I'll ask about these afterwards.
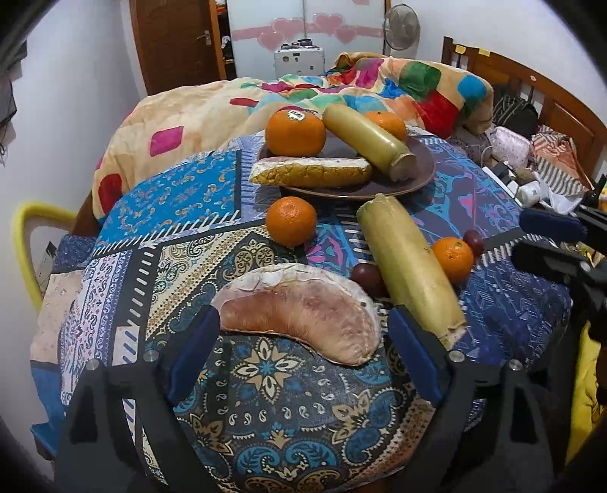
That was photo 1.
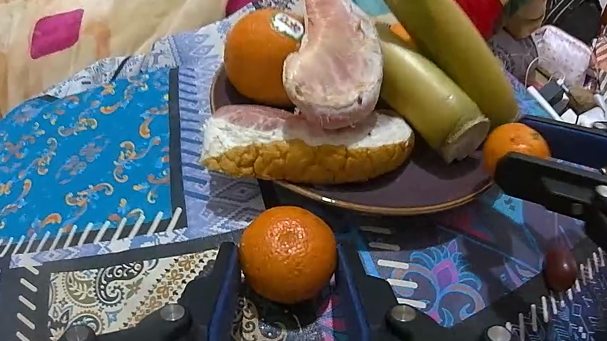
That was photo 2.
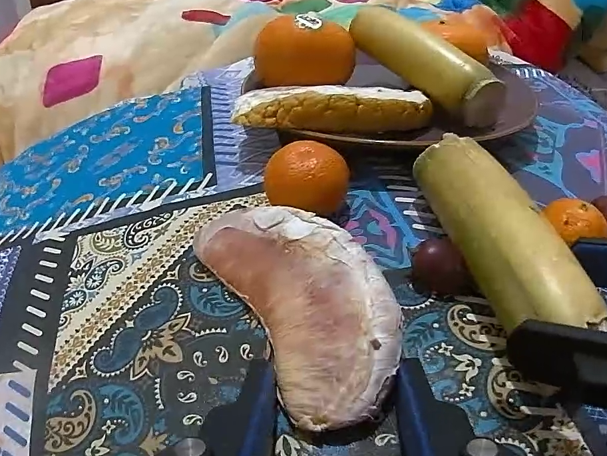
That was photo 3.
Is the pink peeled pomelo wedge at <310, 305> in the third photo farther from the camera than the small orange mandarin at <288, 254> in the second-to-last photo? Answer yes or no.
Yes.

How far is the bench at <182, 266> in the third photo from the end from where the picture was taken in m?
0.170 m.

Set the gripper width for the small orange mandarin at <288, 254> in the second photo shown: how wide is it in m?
0.034 m.

